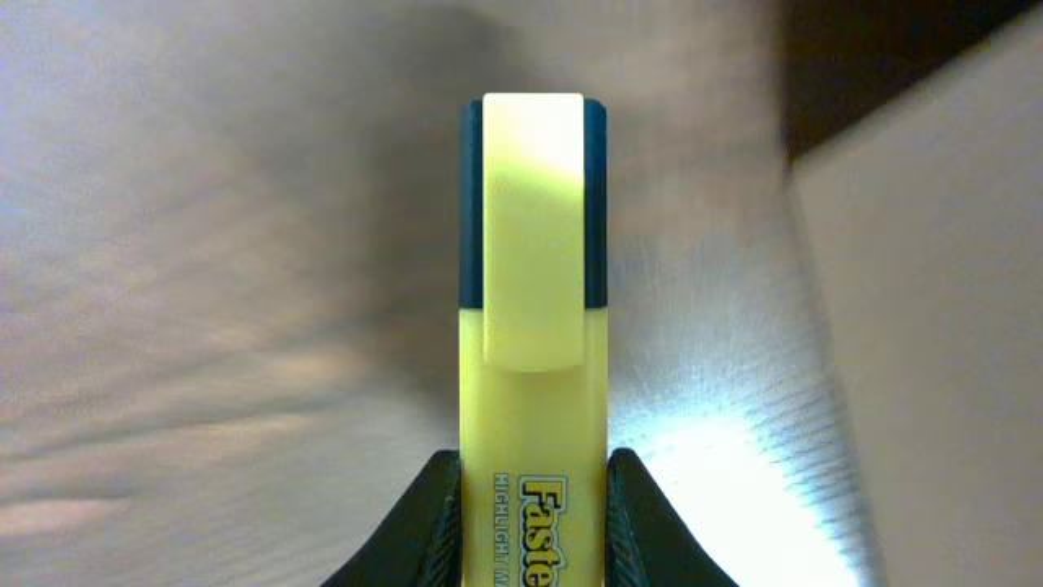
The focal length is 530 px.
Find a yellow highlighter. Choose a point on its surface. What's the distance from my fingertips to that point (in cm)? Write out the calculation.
Where the fingertips would meet: pixel (520, 481), depth ≈ 9.5 cm
Yellow highlighter: pixel (533, 300), depth ≈ 8.0 cm
Forward = object depth - fingertip depth = 8.0 - 9.5 = -1.5 cm
Right of the fingertips ≈ 0.2 cm
Down from the fingertips ≈ -3.3 cm
Straight-line distance = √(forward² + right² + down²) = √((-1.5)² + 0.2² + (-3.3)²) = 3.6 cm
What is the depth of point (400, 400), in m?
0.15
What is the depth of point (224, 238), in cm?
15.6
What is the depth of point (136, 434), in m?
0.16
